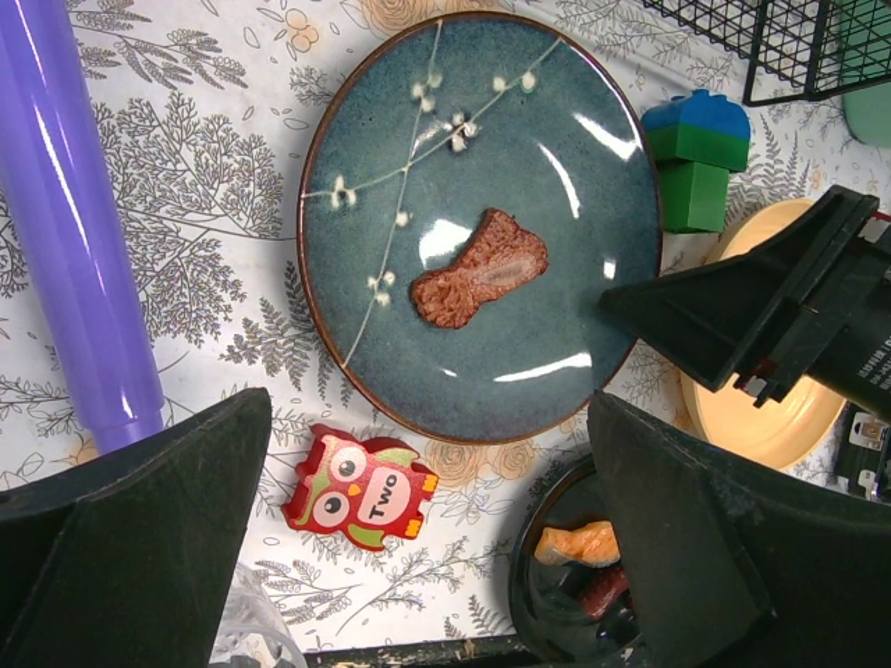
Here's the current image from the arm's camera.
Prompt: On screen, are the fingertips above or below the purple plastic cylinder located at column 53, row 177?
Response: In the photo, the fingertips are below the purple plastic cylinder located at column 53, row 177.

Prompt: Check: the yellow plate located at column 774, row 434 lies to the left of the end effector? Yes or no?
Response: No

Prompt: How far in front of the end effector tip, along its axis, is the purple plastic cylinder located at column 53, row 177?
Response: Depth-wise, along the approach, the purple plastic cylinder located at column 53, row 177 lies in front of the fingers by 3.1 inches.

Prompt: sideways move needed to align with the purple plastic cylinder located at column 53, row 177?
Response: The lateral offset of the purple plastic cylinder located at column 53, row 177 from the gripper fingertips is 5.1 inches to the left.

